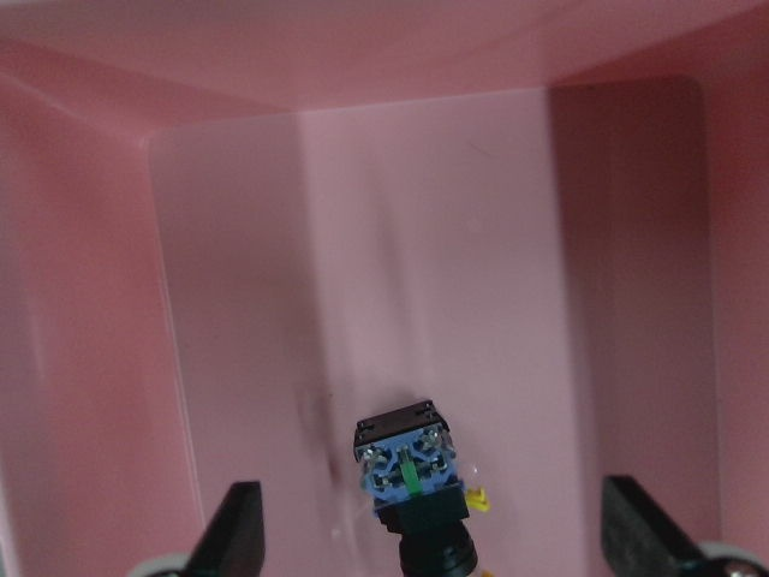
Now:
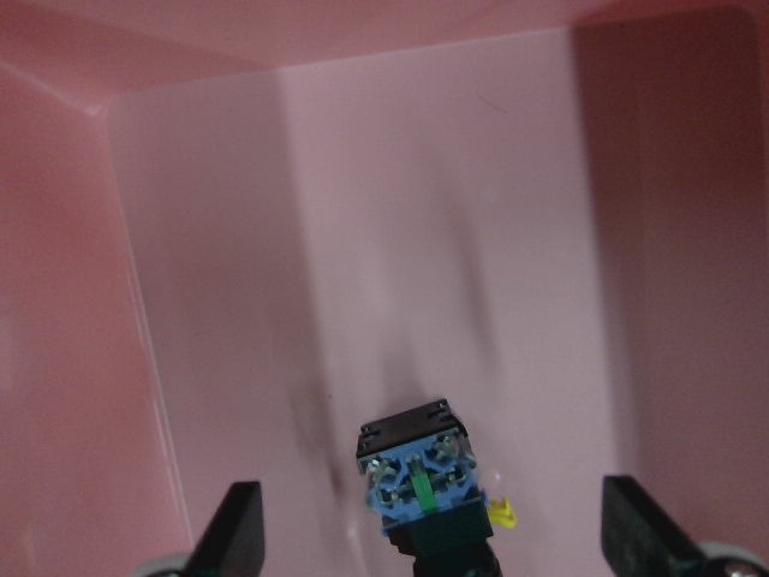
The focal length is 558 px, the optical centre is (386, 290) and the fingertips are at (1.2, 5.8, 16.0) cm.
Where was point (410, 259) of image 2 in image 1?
[404, 277]
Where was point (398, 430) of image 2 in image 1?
[390, 425]
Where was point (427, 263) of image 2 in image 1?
[418, 282]
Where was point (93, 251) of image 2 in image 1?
[132, 262]
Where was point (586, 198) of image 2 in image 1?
[557, 231]
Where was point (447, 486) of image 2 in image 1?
[431, 473]
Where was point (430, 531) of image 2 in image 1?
[415, 512]
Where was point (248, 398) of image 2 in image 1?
[259, 395]
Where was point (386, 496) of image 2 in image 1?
[378, 481]
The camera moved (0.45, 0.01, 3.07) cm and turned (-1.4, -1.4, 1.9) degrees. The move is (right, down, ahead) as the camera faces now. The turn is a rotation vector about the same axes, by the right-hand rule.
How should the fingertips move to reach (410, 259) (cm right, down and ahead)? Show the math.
Same point in image 1: (404, 277)
Lens distortion: small
With the camera's turn undone = (404, 277) rotated by (1.4, 1.4, -1.9) degrees = (417, 263)
Parallax in x = 417 − 410 = 7 px, too small to triangulate
Depth ≈ 19.4 cm
Right of the camera = (x − centre x) × depth / focal length = (410 − 386) × 19.4 / 558 = 0.8 cm
Down from the camera = (y − centre y) × depth / focal length = (259 − 290) × 19.4 / 558 = -1.1 cm
Offset = (right, down, depth) − fingertips = (0.8, -1.1, 19.4) − (1.2, 5.8, 16.0) = (-0.4, -6.9, 3.4) cm
Would the fingertips close on that exact spot? no
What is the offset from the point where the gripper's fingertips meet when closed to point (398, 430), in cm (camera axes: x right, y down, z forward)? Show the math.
Same point in image 1: (390, 425)
Lens distortion: small
With the camera's turn undone = (390, 425) rotated by (1.4, 1.4, -1.9) degrees = (408, 410)
Parallax in y = 410 − 430 = -20 px
Pixels from centre = 410 − 290 = 120 px
Depth = (focal length × move down − pixels from centre × move ahead) / parallax = (558 × 0.01 − 120 × 3.07) / (-20) = (5.58 − 368.4) / (-20) = -362.82 / (-20) = 18.1 cm
Right of the camera = (x − centre x) × depth / focal length = (398 − 386) × 18.1 / 558 = 0.4 cm
Down from the camera = (y − centre y) × depth / focal length = (430 − 290) × 18.1 / 558 = 4.5 cm
Offset = (right, down, depth) − fingertips = (0.4, 4.5, 18.1) − (1.2, 5.8, 16.0) = (-0.8, -1.3, 2.1) cm
Would the fingertips close on that exact spot? no
